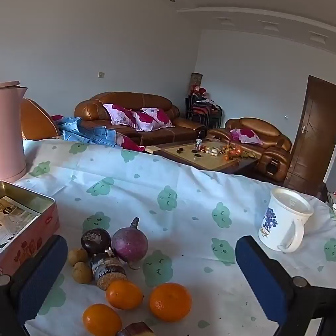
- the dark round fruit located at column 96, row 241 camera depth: 0.253 metres
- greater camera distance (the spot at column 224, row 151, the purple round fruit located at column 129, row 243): the spot at column 224, row 151
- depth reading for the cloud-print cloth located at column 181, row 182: 0.453 metres
